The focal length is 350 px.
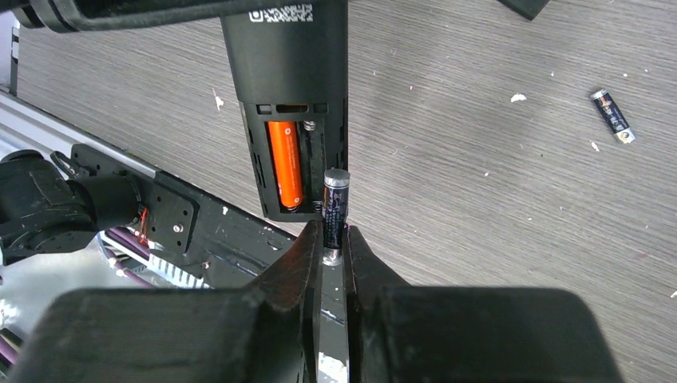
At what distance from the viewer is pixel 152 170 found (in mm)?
405

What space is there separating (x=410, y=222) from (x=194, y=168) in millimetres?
244

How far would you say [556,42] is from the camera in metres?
0.250

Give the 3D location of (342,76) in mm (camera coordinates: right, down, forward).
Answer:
(1, -40, 118)

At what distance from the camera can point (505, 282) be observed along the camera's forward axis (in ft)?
0.962

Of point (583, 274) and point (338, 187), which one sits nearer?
point (338, 187)

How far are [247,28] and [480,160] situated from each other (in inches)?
9.06

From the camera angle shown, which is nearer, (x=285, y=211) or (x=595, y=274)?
(x=285, y=211)

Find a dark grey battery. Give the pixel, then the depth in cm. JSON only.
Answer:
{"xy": [335, 209], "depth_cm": 13.2}

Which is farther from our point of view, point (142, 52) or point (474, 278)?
point (142, 52)

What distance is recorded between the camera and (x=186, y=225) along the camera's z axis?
15.41 inches

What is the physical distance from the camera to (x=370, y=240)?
328 millimetres

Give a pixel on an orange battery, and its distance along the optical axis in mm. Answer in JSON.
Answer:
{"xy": [285, 163], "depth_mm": 135}

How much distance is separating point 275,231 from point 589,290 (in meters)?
0.283

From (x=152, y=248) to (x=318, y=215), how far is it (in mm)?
352

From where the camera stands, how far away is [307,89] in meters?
0.116

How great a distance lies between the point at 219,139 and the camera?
36.6cm

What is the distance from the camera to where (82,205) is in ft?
1.078

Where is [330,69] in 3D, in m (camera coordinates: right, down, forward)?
(-0.003, -0.041, 0.113)
